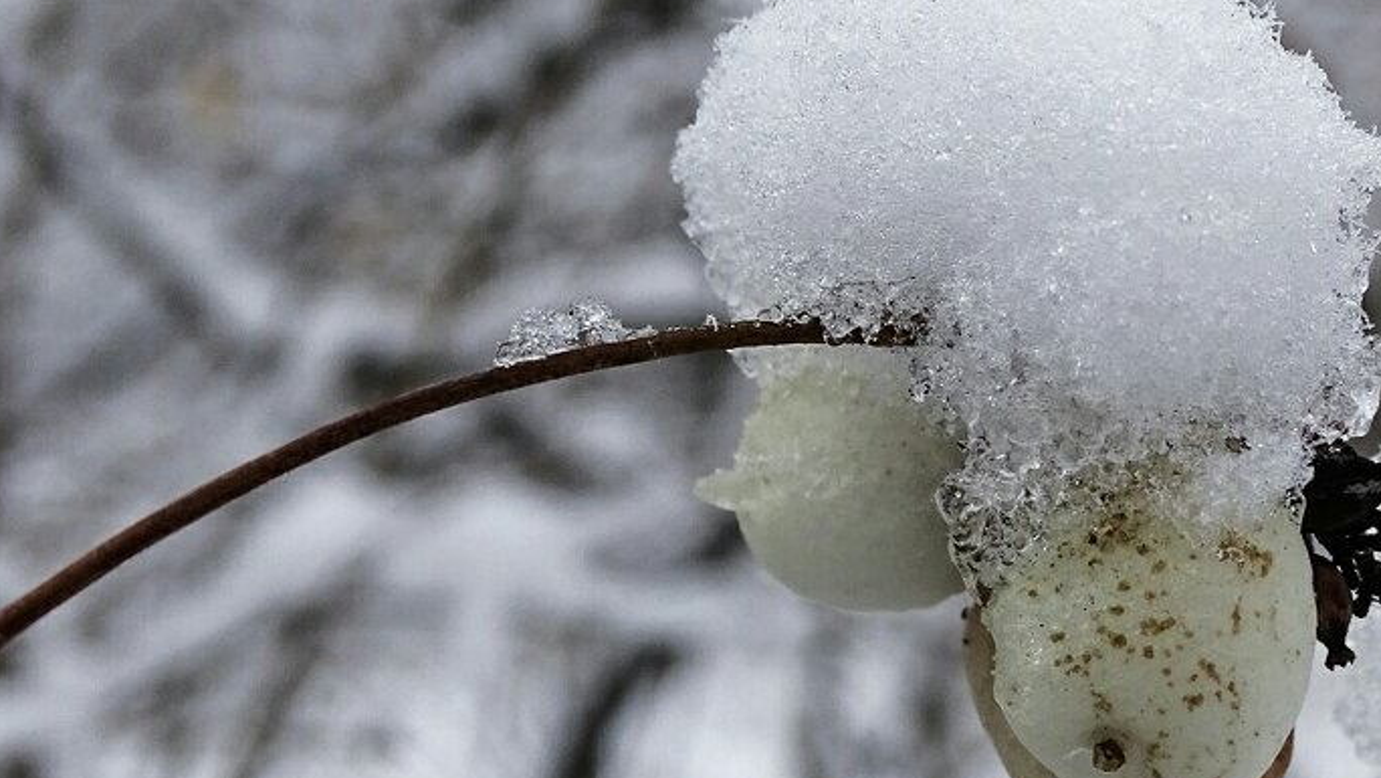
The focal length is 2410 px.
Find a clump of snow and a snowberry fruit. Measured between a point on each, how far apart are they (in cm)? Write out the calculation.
Clump of snow: at (1052, 211), depth ≈ 8.1 cm
Snowberry fruit: at (1155, 653), depth ≈ 7.7 cm
Offset in the image plane ≈ 1.5 cm
Depth offset = 8.1 − 7.7 = 0.4 cm
Straight-line distance = √(offset in the image plane² + depth offset²) = √(1.5² + 0.4²) = 1.6 cm
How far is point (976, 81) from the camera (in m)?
0.082
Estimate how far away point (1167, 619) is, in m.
0.077
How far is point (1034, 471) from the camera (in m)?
0.079
